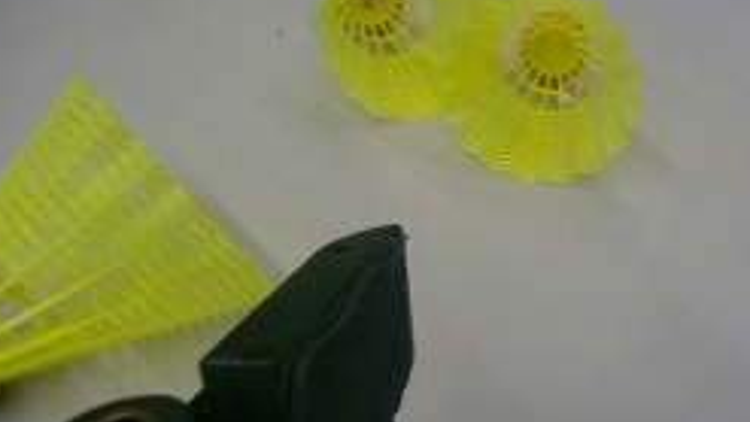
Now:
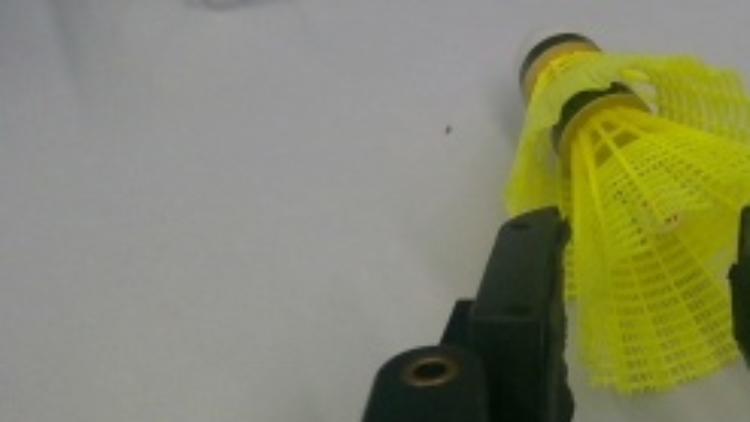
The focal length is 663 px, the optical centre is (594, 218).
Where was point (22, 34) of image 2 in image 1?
out of view
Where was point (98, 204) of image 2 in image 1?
[1, 88]
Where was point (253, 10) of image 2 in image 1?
out of view
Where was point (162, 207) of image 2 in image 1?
[56, 86]
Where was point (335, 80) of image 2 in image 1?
[184, 9]
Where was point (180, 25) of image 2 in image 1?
out of view
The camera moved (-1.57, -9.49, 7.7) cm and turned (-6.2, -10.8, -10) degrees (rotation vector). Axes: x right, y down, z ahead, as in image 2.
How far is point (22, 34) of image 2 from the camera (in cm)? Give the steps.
Match in image 1: out of view, so can't triangulate
Depth ~ 19.7 cm
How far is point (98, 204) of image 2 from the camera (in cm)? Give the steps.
Match in image 1: (1, 88)
Lens distortion: small
Corrected for the turn = (1, 88) rotated by (6.2, 10.8, 10) degrees = (213, -48)
Parallax in y = -48 - 204 = -252 px
Pixels from centre = -48 - 218 = -266 px
Depth = (focal length * move down - pixels from centre * move ahead) / parallax = (663 * (-9.49) - (-266) * 7.7) / (-252) = (-6291.87 - (-2048.2)) / (-252) = -4243.67 / (-252) = 16.8 cm
